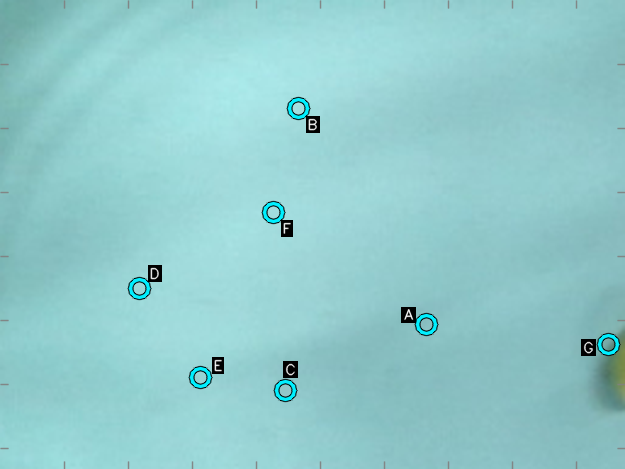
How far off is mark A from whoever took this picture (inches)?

The camera is 6.8 inches from mark A.

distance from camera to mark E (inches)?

Maybe 6.8 inches.

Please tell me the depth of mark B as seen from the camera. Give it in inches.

Its depth is about 6.1 inches.

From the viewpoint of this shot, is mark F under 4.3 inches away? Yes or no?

No.

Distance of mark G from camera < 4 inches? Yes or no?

No.

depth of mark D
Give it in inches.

Somewhere near 6.5 inches.

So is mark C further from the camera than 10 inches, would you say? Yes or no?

No.

